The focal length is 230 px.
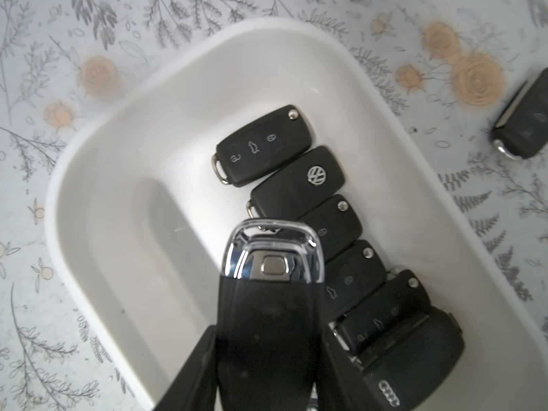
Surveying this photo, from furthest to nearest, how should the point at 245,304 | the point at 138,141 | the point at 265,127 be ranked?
the point at 265,127
the point at 138,141
the point at 245,304

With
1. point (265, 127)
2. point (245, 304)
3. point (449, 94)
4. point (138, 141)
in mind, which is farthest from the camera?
point (449, 94)

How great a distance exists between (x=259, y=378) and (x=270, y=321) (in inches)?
0.80

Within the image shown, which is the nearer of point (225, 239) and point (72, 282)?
point (72, 282)

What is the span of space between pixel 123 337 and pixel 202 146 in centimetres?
11.6

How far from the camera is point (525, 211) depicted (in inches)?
7.38

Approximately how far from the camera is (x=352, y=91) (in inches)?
4.71

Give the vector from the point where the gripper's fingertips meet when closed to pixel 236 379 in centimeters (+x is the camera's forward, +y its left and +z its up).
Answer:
(-1.4, 1.1, -0.7)

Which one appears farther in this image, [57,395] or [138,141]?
[57,395]

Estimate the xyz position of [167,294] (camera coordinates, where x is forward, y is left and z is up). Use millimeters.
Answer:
(146, 69, -53)

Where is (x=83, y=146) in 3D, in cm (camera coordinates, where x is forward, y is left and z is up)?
(10.3, 8.8, 2.5)

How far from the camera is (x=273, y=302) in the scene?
0.080 m

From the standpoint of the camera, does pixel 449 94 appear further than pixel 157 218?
Yes

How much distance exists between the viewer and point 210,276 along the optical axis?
16.4 cm

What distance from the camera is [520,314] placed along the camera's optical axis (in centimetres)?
11.4

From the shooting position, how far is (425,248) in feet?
0.473

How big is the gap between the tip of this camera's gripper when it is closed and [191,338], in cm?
7.3

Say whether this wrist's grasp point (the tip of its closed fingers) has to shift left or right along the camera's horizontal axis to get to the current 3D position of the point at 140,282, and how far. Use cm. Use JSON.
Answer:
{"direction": "left", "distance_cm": 7.6}

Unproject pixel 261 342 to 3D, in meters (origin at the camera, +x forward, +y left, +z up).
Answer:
(0.081, 0.005, -0.045)

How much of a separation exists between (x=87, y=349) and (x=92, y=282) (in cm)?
9.6

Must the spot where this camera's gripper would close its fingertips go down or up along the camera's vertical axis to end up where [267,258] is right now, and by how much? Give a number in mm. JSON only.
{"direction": "up", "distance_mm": 33}

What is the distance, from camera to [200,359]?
0.238 feet

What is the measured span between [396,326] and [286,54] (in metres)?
0.168

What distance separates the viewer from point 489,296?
122mm

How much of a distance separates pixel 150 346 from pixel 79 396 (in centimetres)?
10.7

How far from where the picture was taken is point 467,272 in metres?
0.125

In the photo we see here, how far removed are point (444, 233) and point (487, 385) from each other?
3.48 inches
